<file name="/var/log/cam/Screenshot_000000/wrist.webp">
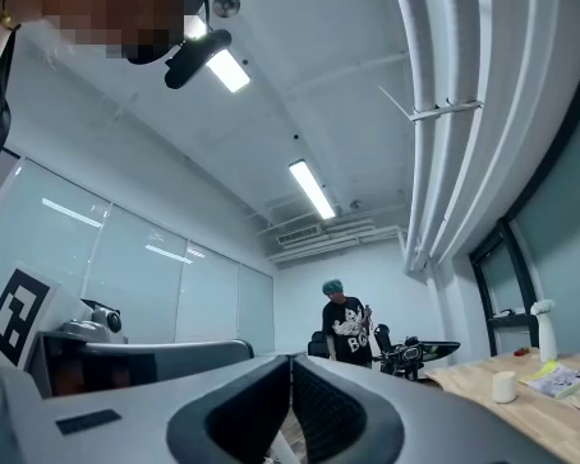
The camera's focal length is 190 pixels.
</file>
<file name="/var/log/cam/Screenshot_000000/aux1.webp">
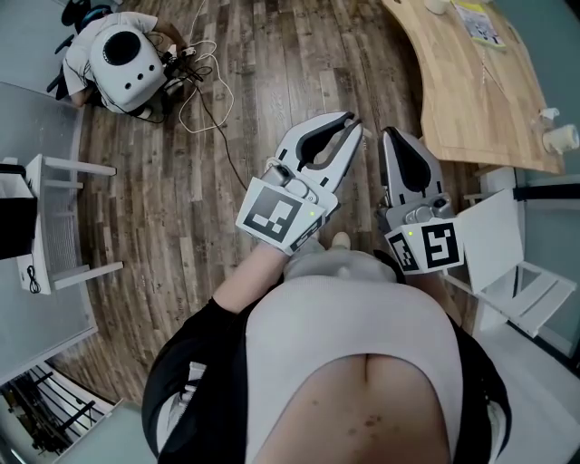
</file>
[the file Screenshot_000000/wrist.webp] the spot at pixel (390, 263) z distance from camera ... 3.29 meters
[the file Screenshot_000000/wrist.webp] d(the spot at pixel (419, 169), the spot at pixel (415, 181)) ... 0.16 meters
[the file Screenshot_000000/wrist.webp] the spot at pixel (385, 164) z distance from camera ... 2.63 meters
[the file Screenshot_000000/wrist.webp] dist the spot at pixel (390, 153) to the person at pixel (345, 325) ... 2.31 meters
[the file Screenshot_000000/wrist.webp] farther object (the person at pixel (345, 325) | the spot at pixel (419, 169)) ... the person at pixel (345, 325)
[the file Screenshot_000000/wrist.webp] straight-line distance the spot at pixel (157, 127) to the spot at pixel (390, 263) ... 4.18 meters
